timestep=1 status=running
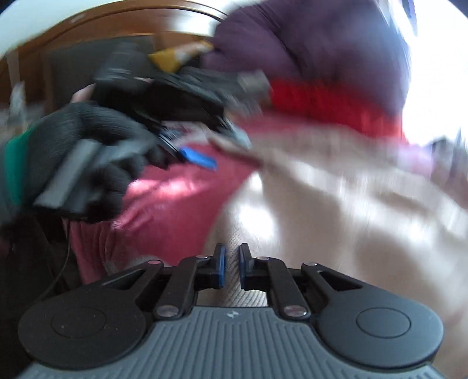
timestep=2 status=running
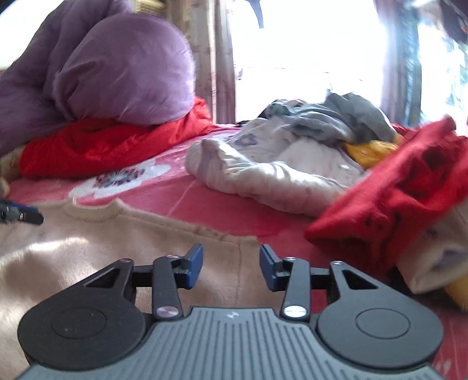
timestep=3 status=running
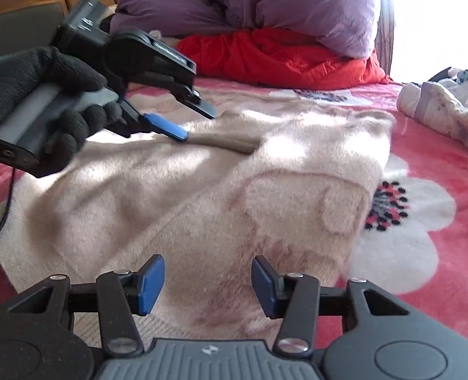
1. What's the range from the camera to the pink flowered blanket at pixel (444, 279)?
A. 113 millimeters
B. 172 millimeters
B. 172 millimeters
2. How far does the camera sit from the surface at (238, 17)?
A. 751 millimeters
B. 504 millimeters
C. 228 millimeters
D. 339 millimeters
A. 751 millimeters
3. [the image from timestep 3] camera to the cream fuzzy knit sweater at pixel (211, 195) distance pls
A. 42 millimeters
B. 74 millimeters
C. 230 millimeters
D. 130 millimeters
C. 230 millimeters
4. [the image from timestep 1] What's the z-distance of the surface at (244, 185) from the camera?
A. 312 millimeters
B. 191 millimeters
A. 312 millimeters
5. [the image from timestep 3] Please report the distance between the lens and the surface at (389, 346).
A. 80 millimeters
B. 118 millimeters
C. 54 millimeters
C. 54 millimeters
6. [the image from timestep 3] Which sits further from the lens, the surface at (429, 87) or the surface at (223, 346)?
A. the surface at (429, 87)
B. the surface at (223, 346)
A. the surface at (429, 87)
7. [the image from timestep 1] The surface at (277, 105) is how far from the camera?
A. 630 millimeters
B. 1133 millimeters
A. 630 millimeters
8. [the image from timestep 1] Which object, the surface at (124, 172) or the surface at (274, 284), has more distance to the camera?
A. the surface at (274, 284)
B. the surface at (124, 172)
B. the surface at (124, 172)
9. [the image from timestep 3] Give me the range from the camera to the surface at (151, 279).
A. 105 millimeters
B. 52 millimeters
A. 105 millimeters
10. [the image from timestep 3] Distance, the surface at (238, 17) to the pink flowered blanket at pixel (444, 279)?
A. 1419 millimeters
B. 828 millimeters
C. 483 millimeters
B. 828 millimeters
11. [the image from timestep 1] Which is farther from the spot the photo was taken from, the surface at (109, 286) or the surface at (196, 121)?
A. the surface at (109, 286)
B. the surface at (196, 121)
B. the surface at (196, 121)
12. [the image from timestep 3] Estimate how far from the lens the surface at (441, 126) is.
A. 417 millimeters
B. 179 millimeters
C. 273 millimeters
A. 417 millimeters
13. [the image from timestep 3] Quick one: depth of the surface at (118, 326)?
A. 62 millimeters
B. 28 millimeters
A. 62 millimeters
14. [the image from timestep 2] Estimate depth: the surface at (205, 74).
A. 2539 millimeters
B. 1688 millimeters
B. 1688 millimeters
